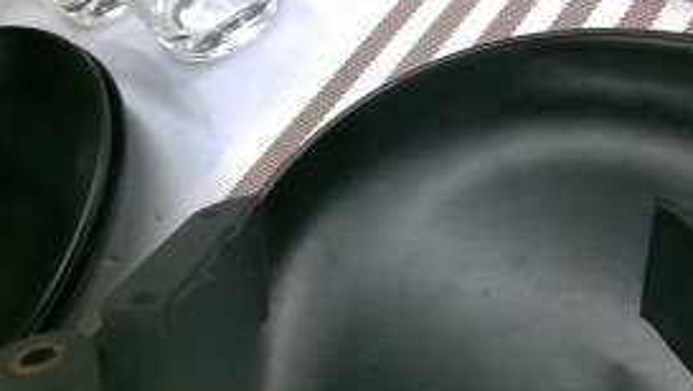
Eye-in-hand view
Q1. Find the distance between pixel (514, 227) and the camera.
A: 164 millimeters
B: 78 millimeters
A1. A

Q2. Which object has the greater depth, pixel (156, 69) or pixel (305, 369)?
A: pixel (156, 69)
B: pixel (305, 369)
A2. A

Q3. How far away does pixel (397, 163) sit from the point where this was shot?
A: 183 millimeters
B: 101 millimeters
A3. A

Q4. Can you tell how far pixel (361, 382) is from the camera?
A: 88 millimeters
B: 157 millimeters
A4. B

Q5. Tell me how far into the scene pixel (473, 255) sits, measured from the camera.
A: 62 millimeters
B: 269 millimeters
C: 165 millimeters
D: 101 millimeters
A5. C

